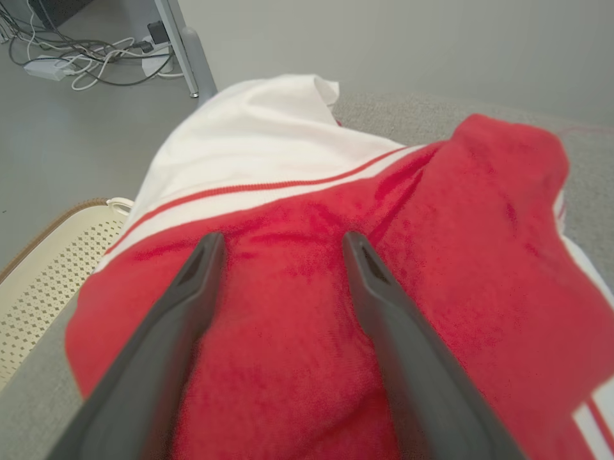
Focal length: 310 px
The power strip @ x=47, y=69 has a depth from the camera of 109.1 centimeters.
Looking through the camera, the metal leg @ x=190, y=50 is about 65.9 centimeters away.
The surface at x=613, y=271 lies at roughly 15.8 centimeters from the camera.
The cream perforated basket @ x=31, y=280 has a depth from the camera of 48.0 centimeters.
